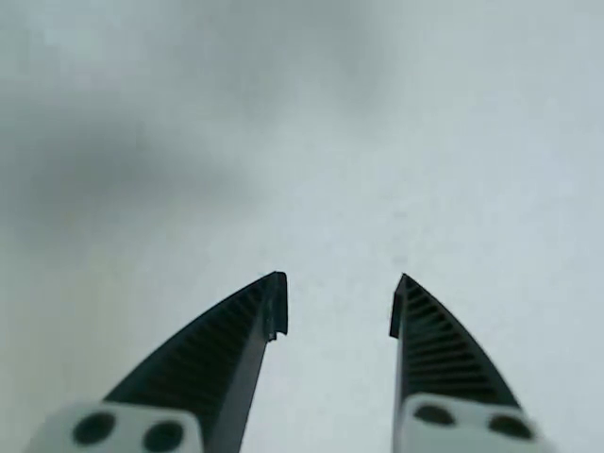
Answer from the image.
Prompt: How far into the scene is pixel column 139, row 312, counting from the camera, in centimeters? Digits only.
Response: 19.1

Prompt: Which one is closer up, pixel column 421, row 307 or pixel column 100, row 127?
Response: pixel column 421, row 307

Prompt: Measure pixel column 479, row 437 to pixel column 100, row 127, straight line. Give it in centimeters. Digits only.
Response: 16.8

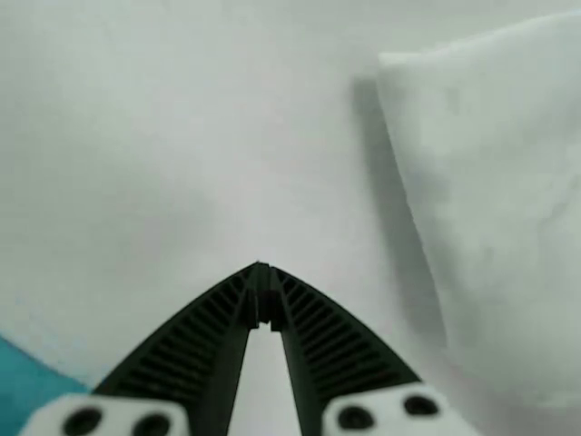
Prompt: How far into the scene is pixel column 142, row 158, counting from the camera, in centimeters? Digits only.
Response: 14.5

Prompt: Which one is closer up, pixel column 522, row 420 or pixel column 316, row 187?
Response: pixel column 316, row 187

Prompt: Measure pixel column 14, row 208 to pixel column 316, row 187, straight line. Give it in centimeters. Digits only.
Response: 11.1

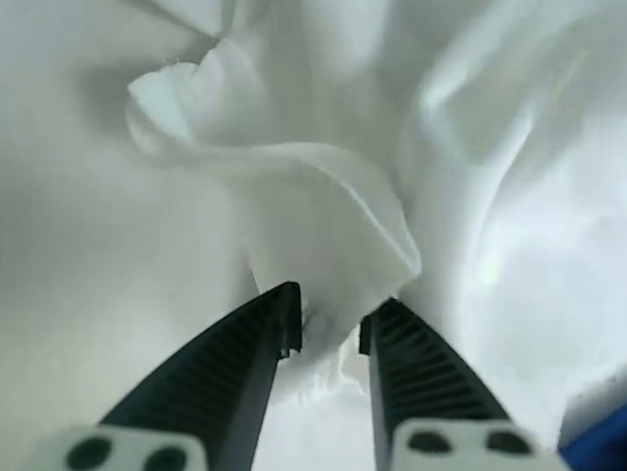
Prompt: How far into the scene is pixel column 63, row 365, counting from the camera, in centimeters? Digits only.
Response: 17.6

Prompt: Which one is closer up, pixel column 504, row 351 or pixel column 153, row 0?
Response: pixel column 153, row 0

Prompt: Measure pixel column 153, row 0 to pixel column 504, row 351, straight line. Give it in centimeters. Digits only.
Response: 18.5

